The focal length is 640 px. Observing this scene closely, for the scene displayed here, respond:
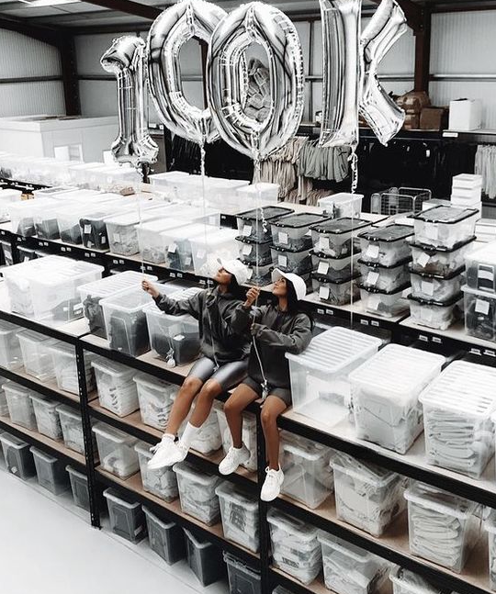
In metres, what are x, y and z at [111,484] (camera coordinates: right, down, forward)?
(-0.89, 1.23, 4.36)

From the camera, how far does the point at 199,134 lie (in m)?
3.91

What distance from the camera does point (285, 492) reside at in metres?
3.37

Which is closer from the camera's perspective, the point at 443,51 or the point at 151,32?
the point at 151,32

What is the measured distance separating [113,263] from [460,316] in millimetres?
3140

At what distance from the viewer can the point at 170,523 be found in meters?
4.09

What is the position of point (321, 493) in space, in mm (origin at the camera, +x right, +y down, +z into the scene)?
(376, 992, 3309)

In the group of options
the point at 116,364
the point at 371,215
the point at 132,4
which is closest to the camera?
the point at 116,364

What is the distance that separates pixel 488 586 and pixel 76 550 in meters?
2.72

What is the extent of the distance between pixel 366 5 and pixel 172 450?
29.0 feet

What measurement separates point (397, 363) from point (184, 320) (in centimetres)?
134

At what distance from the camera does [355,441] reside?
9.69ft

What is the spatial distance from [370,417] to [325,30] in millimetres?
1796

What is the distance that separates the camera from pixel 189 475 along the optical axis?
3863 millimetres

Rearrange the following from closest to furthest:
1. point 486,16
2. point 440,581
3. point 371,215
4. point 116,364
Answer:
point 440,581, point 116,364, point 371,215, point 486,16

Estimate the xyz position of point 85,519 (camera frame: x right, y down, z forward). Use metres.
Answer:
(-1.12, 1.54, 4.64)

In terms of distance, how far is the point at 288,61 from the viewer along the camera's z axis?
3.08 m

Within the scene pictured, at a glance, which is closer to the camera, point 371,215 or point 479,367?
point 479,367

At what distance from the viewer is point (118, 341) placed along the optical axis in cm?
400

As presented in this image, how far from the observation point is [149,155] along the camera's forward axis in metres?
4.41

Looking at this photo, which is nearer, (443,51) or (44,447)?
(44,447)

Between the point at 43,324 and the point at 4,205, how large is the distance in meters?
3.23

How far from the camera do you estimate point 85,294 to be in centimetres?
435
